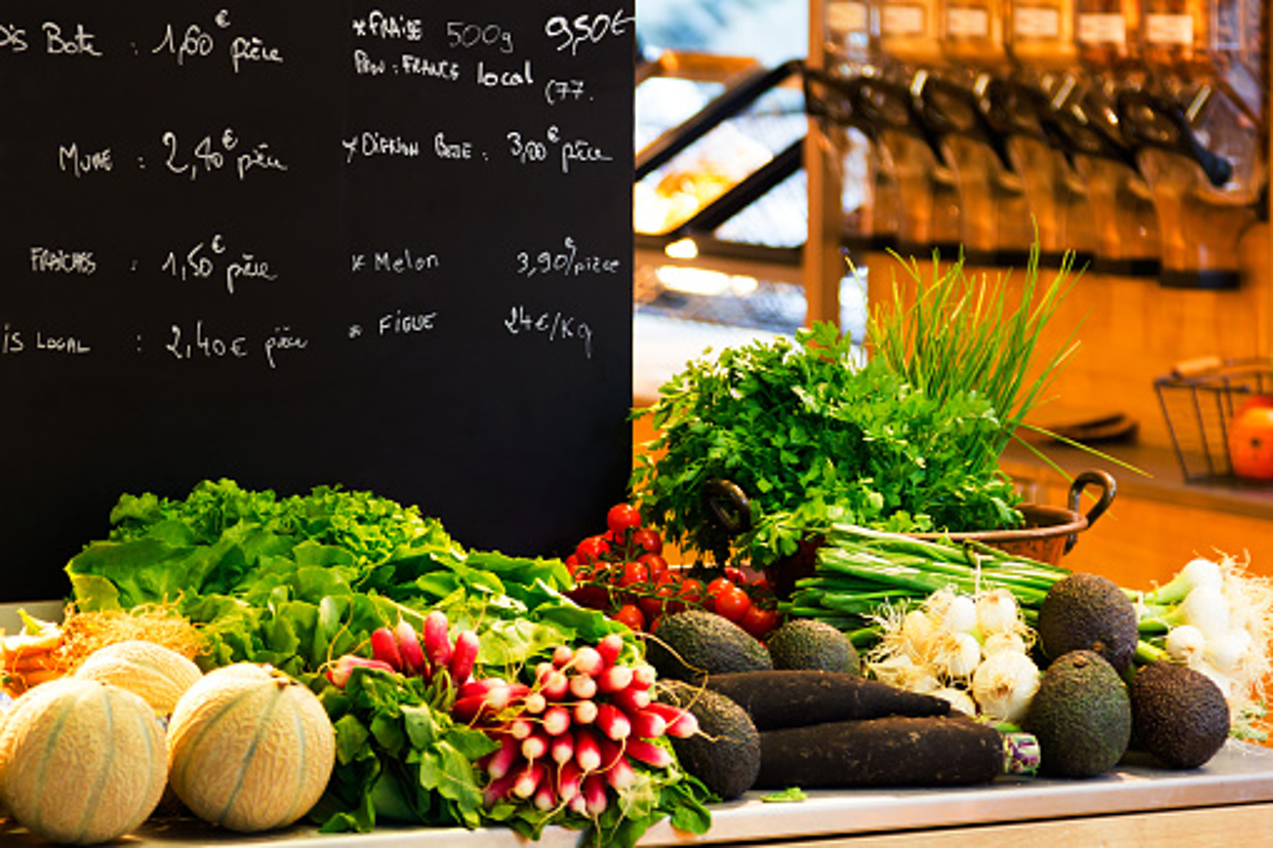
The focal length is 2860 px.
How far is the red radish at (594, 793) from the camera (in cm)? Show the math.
Edges: (592, 774), (597, 817)
Real size ≈ 3.2 cm
Size in pixels = sqrt((597 - 592)^2 + (817 - 774)^2) = 43 px
Depth = focal length * real size / size in pixels = 2860 * 3.2 / 43 = 212.8 cm
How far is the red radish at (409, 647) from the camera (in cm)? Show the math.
Edges: (400, 619), (420, 675)
Real size ≈ 4.5 cm
Size in pixels = sqrt((420 - 400)^2 + (675 - 619)^2) = 59 px
Depth = focal length * real size / size in pixels = 2860 * 4.5 / 59 = 218.1 cm
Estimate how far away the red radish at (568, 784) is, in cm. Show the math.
Edges: (570, 761), (568, 802)
Real size ≈ 3.1 cm
Size in pixels = sqrt((570 - 568)^2 + (802 - 761)^2) = 41 px
Depth = focal length * real size / size in pixels = 2860 * 3.1 / 41 = 216.2 cm
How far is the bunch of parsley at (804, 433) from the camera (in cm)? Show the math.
Edges: (632, 477), (1000, 420)
Real size ≈ 35.3 cm
Size in pixels = sqrt((1000 - 632)^2 + (477 - 420)^2) = 372 px
Depth = focal length * real size / size in pixels = 2860 * 35.3 / 372 = 271.4 cm
